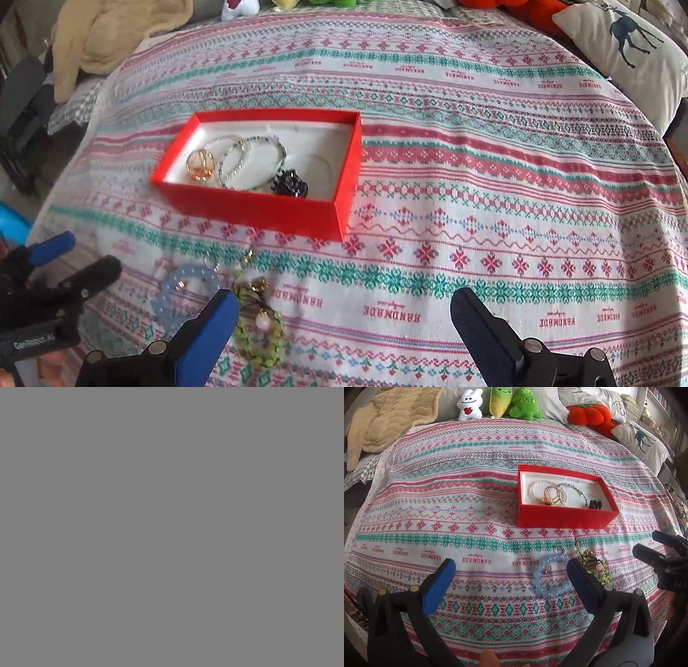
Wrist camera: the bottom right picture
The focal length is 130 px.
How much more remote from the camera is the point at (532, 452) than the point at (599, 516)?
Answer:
Just about 13.3 cm.
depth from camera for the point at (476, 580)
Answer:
Estimated at 15.9 cm.
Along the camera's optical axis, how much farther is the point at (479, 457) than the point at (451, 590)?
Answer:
Roughly 13.0 cm farther from the camera.
